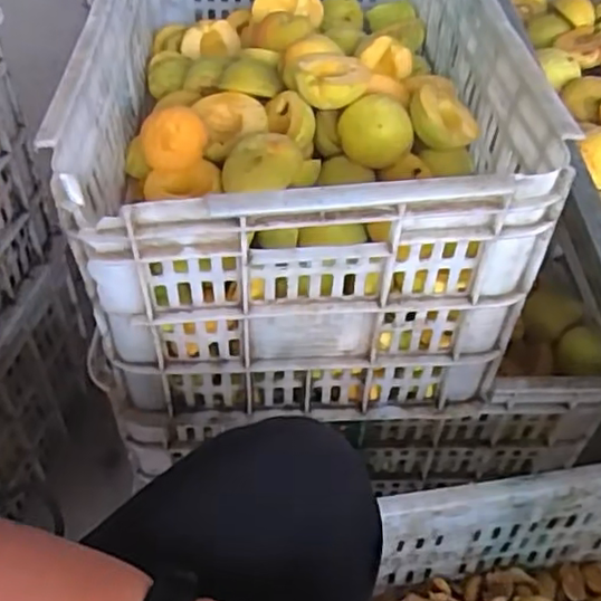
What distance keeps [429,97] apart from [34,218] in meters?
0.43

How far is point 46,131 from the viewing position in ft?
1.49

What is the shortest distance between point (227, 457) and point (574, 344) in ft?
1.54

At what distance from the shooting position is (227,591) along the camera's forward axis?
349 millimetres

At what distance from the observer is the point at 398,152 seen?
60.1cm

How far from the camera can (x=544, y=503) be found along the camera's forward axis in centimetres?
62.1

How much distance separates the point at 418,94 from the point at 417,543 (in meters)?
0.40

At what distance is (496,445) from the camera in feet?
2.55

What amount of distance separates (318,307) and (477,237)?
128 mm

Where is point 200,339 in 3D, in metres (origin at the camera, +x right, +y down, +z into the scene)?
(-0.080, 0.029, 0.552)

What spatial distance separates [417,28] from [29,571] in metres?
0.72

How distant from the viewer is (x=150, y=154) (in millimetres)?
576

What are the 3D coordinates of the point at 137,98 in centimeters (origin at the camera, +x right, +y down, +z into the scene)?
(-16.8, -20.9, 69.4)

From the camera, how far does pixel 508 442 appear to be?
0.78m

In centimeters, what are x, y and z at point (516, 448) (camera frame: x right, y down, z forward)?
(23.8, 16.1, 78.4)

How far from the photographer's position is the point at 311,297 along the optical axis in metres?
0.53

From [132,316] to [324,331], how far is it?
0.15m

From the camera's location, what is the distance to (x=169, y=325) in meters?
0.54
